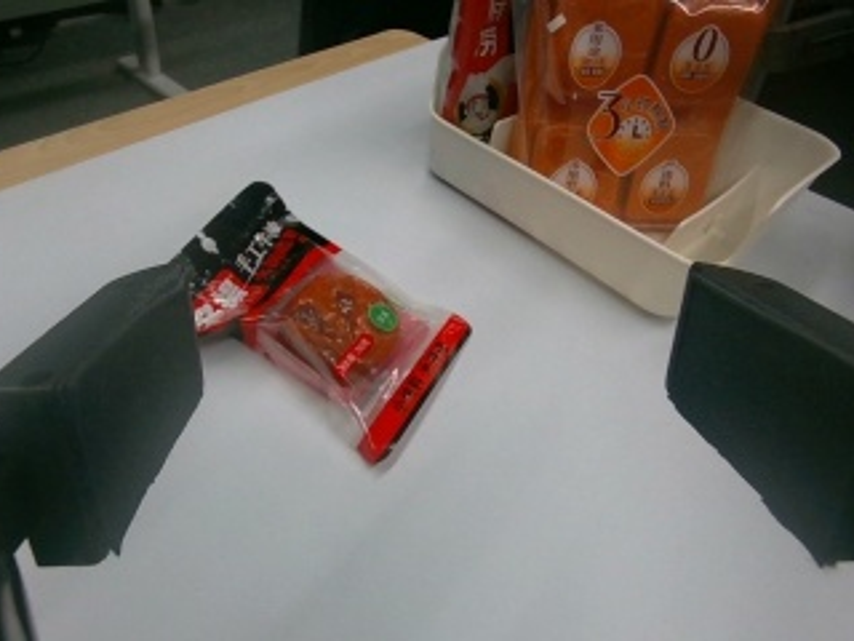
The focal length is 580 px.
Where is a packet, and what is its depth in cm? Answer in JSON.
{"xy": [286, 292], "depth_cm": 29.7}
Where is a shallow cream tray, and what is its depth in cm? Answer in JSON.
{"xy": [777, 153], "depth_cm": 37.7}
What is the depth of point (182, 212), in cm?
37.1
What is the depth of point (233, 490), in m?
0.25
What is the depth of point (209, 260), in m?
0.30
